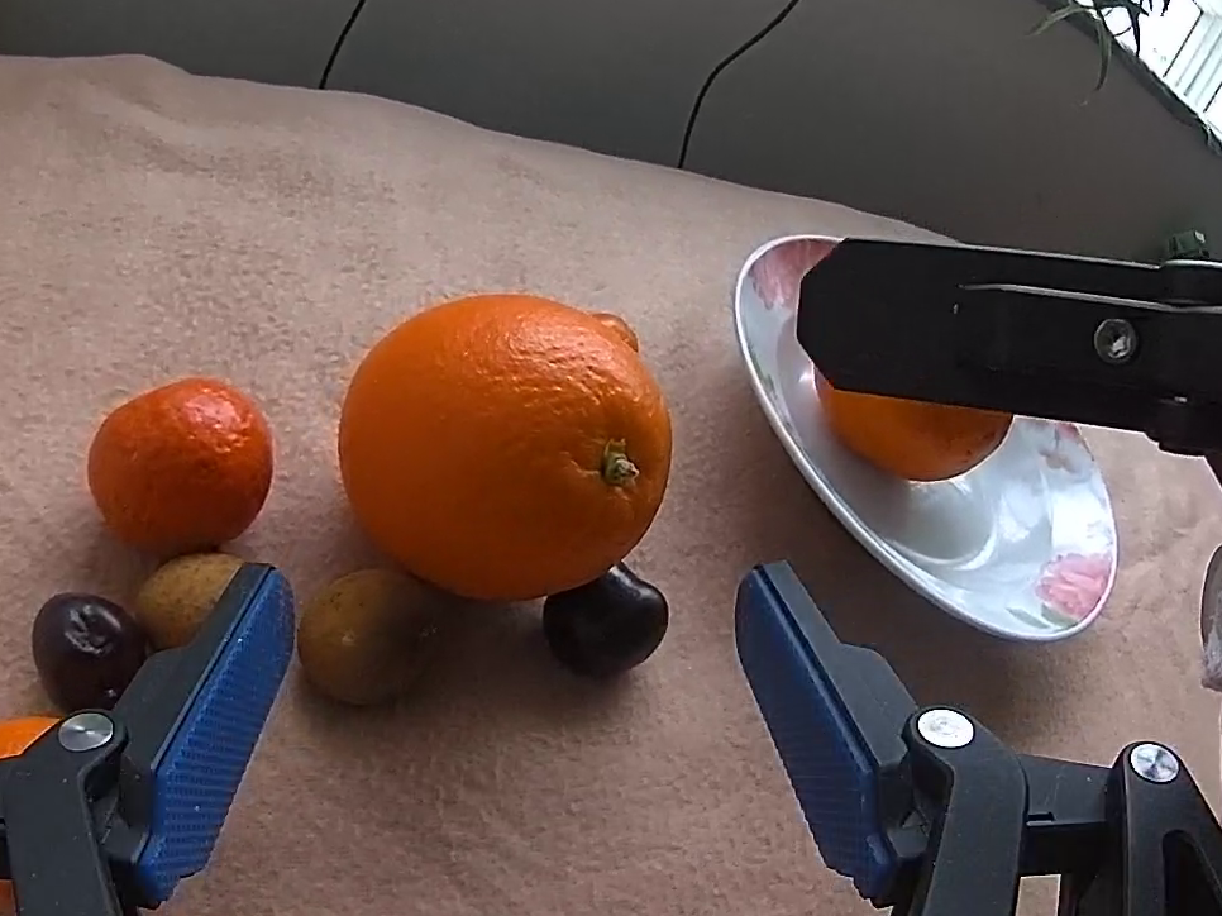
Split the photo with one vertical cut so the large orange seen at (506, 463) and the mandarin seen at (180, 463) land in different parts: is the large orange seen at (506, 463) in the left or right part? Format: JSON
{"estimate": "right"}
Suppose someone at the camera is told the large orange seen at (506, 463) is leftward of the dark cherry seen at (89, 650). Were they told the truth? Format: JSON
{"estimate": "no"}
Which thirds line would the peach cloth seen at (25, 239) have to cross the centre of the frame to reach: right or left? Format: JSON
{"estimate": "right"}
